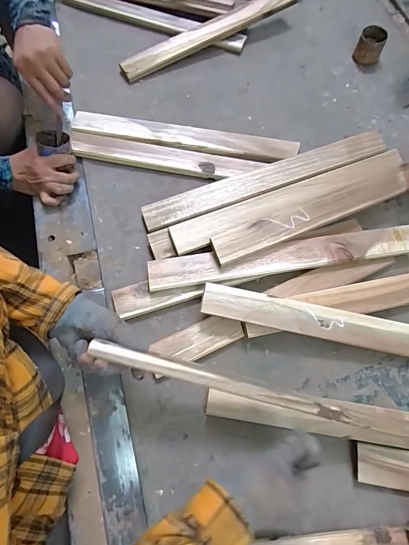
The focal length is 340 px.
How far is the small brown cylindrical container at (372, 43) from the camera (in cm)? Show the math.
Edges: (378, 25), (361, 66)
Real span ≈ 10.4 cm
Span in the image = √((378 − 361)² + (66 − 25)²) = 44 px
Depth = focal length × real span / span in the image = 340 × 10.4 / 44 = 80.4 cm
